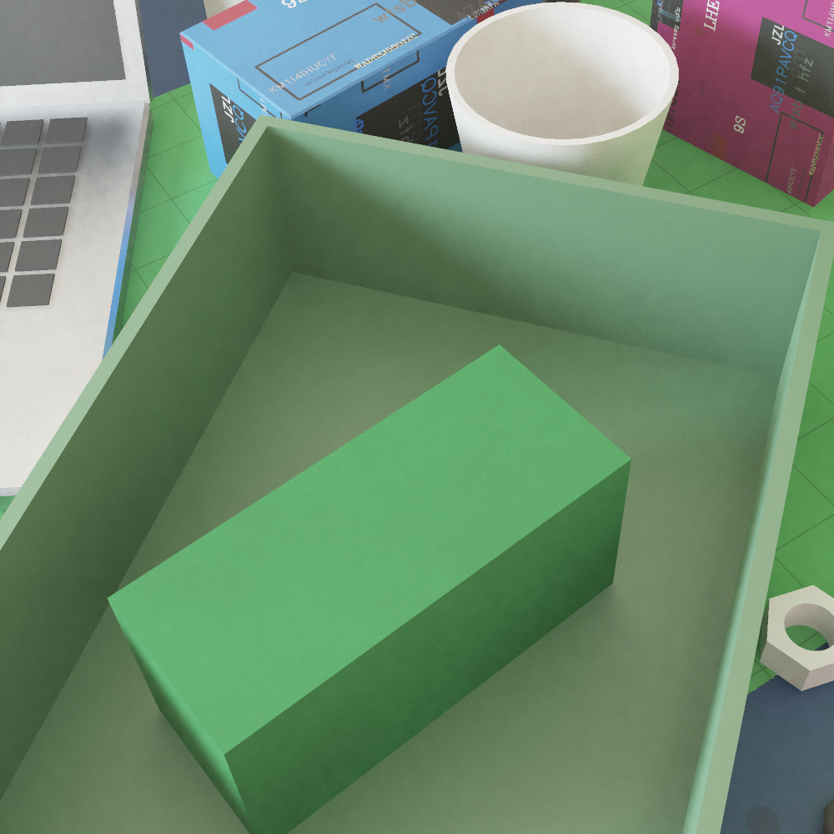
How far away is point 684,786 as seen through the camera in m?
0.36

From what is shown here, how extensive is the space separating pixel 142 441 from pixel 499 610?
5.09 inches

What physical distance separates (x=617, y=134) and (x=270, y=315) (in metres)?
0.15

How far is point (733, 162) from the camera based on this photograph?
0.53 metres

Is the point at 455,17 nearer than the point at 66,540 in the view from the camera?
No

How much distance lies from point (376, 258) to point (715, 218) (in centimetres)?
13.1

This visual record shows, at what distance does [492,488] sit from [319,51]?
0.21 meters

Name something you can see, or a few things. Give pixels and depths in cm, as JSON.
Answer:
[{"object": "cup", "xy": [563, 89], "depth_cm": 49.9}]

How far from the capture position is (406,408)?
1.208 ft

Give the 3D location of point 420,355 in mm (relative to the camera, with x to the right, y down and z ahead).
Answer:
(1, -23, 469)

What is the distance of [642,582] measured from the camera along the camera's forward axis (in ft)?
1.33

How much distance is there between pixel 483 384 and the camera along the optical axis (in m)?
0.37

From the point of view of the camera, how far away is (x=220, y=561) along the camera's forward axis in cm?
33.8

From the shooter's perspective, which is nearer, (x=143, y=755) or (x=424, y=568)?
(x=424, y=568)

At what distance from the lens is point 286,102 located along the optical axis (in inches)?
17.99

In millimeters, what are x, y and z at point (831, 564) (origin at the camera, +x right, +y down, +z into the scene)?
(134, 48, 410)

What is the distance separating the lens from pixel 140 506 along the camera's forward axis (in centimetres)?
41.5

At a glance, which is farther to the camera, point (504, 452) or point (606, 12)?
point (606, 12)
